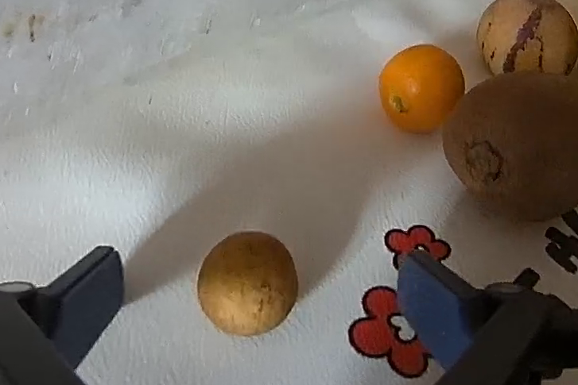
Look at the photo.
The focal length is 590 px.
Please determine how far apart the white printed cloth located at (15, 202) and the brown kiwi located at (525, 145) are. 6.4 inches
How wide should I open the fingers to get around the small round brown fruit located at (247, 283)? 1.1 inches
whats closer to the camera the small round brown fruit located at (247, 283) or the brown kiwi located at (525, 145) the small round brown fruit
